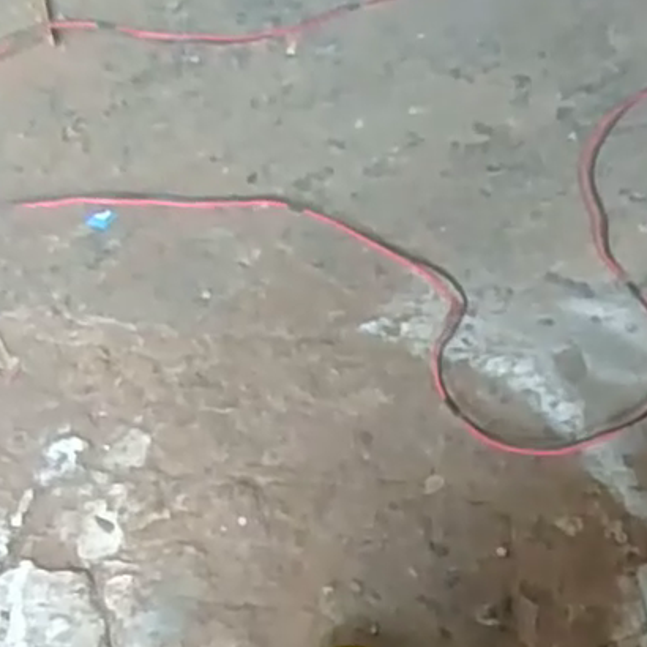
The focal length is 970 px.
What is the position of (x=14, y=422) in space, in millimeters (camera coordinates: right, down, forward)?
(-283, 91, 880)

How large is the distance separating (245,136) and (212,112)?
0.075m

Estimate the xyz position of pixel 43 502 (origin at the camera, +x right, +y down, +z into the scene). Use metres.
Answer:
(-0.240, 0.154, 0.819)

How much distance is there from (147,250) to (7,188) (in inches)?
8.32

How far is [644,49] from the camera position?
1215 mm

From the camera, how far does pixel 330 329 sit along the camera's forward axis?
94.1 centimetres

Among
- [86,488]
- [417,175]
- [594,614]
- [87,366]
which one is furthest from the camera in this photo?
[417,175]

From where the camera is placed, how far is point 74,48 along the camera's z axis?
1.284 m

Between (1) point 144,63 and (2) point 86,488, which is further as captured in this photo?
(1) point 144,63

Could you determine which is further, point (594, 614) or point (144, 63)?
point (144, 63)

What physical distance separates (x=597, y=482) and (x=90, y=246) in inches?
22.41

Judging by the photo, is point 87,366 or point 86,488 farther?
point 87,366

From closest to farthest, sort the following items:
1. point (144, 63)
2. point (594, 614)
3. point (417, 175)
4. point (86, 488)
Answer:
point (594, 614) < point (86, 488) < point (417, 175) < point (144, 63)

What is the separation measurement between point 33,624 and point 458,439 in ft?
1.251

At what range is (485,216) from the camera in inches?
40.58

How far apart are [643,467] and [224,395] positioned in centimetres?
36.9

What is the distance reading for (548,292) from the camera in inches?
37.52

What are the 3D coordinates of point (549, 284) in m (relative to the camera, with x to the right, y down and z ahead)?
(0.222, -0.037, 0.959)

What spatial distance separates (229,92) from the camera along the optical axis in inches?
48.57

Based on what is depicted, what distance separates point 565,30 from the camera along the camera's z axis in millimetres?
1257

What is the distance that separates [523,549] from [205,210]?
1.665 feet

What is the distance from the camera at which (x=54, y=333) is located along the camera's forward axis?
0.954 metres

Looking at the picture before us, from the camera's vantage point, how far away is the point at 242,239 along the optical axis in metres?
1.022
